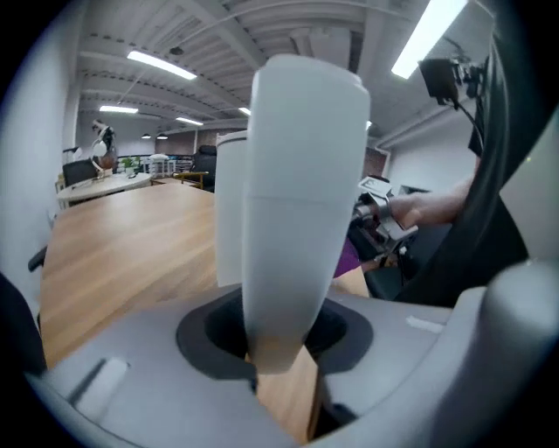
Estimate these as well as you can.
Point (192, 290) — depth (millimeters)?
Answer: 215 mm.
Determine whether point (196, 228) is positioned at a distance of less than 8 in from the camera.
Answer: No.
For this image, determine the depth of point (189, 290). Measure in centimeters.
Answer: 21.1 cm.
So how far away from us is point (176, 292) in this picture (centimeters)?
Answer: 19.8 cm.
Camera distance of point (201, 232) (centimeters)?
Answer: 40.0 cm.
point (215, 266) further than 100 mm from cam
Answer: Yes.
